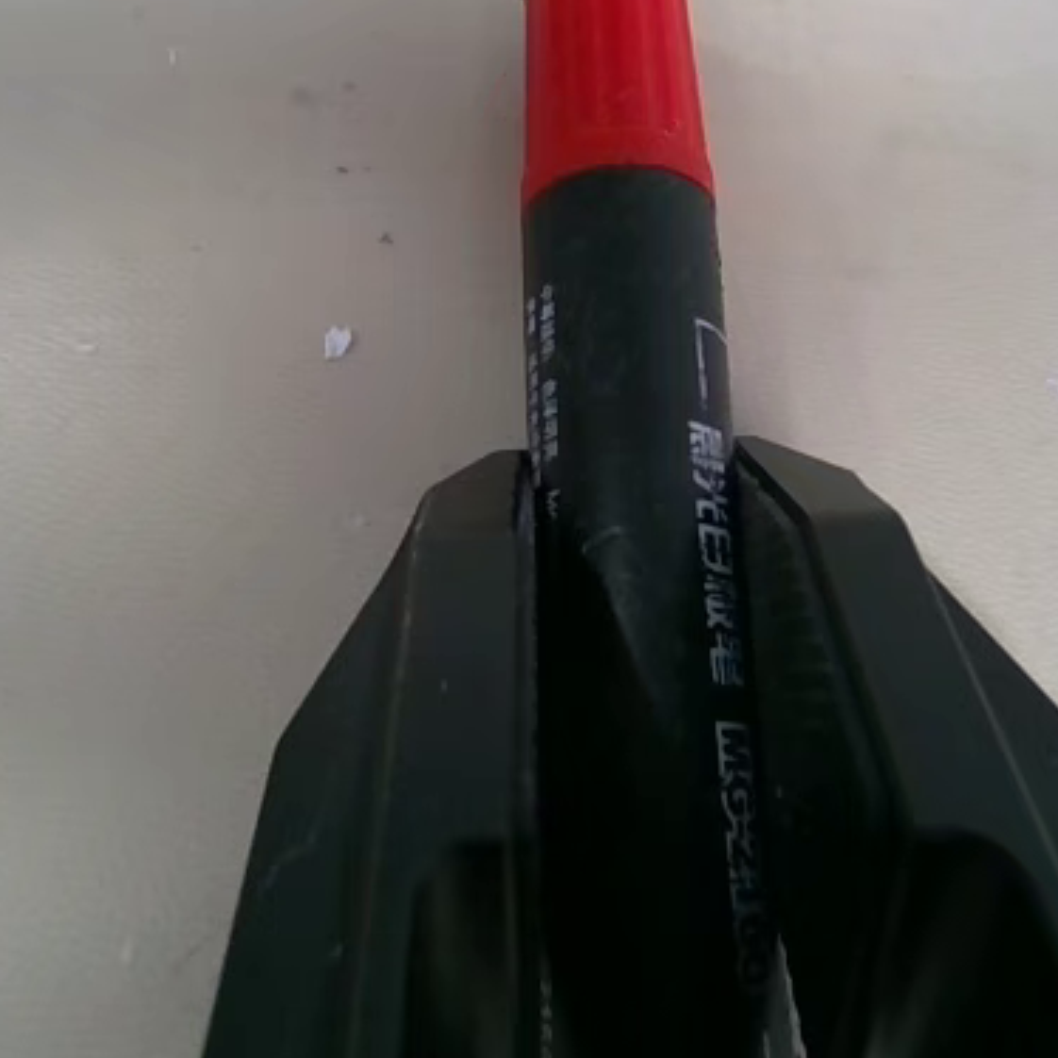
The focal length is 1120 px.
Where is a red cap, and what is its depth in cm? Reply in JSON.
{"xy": [612, 63], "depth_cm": 10.0}
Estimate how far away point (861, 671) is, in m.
0.064
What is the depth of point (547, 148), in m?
0.099
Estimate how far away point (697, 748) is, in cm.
7.6
